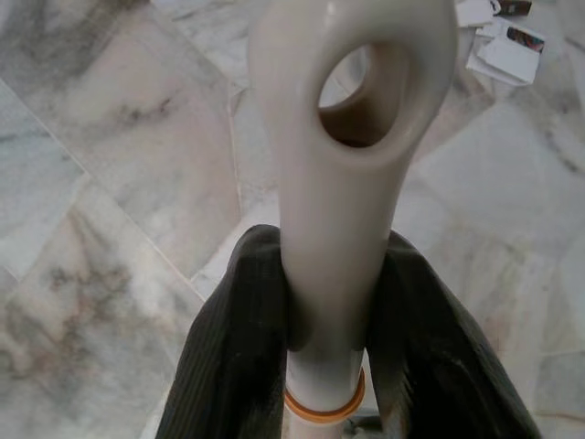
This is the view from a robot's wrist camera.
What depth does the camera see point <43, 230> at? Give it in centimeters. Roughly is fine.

66 cm.

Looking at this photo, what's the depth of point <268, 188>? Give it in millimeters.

It's about 698 mm away.

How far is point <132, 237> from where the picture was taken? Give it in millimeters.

Close to 667 mm.

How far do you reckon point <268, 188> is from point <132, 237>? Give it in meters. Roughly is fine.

Looks like 0.26 m.

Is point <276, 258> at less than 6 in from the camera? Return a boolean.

true

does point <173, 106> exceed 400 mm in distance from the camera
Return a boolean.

true

